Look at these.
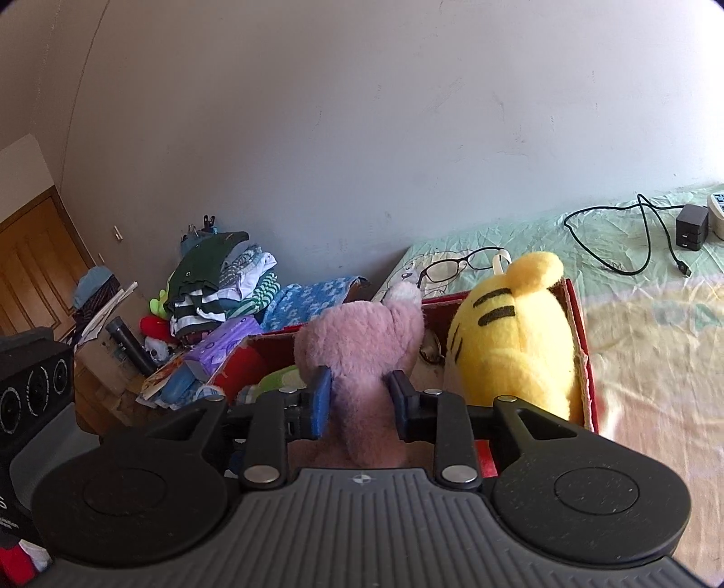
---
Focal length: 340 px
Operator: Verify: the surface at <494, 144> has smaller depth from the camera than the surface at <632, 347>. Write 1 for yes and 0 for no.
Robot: 0
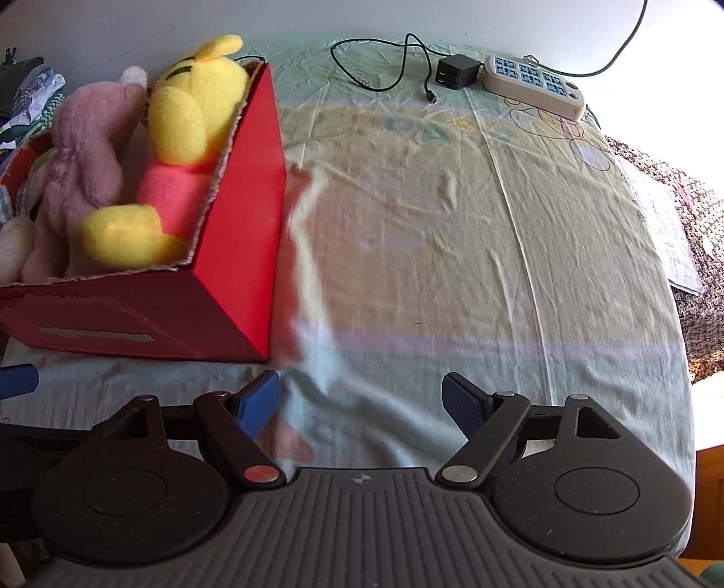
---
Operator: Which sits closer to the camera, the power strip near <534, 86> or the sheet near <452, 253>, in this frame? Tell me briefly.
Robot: The sheet, it seems.
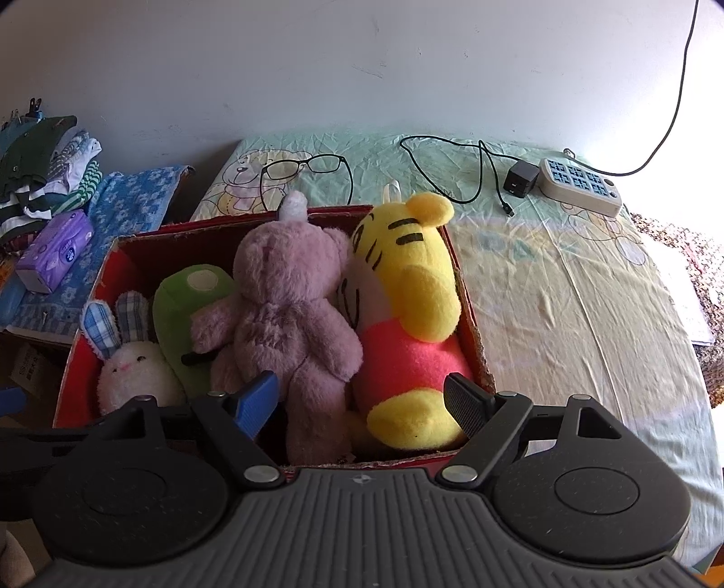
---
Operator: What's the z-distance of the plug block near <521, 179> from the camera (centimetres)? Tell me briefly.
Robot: Depth: 47.4 centimeters.
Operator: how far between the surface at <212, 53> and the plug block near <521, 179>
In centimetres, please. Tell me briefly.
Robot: Approximately 59.7 centimeters.
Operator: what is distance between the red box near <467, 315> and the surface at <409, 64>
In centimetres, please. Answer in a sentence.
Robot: My estimate is 51.7 centimeters.
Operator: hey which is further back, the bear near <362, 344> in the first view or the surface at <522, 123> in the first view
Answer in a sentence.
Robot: My answer is the surface at <522, 123> in the first view.
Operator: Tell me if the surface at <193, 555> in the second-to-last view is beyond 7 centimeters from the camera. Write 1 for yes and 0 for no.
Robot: 0
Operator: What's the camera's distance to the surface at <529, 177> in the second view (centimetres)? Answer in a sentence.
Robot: I'd say 32.9 centimeters.
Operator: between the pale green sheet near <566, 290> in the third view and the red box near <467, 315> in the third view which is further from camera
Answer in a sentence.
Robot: The pale green sheet is deeper.
